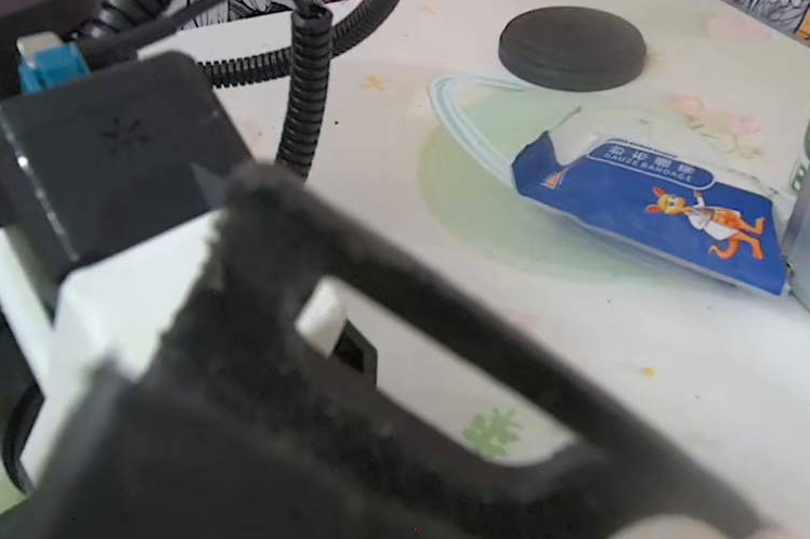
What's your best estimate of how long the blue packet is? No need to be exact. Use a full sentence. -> The span of the blue packet along its longest direction is 134 mm.
